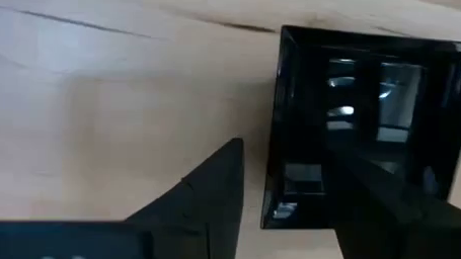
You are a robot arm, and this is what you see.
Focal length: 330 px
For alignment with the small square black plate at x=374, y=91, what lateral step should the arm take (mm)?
26 mm right

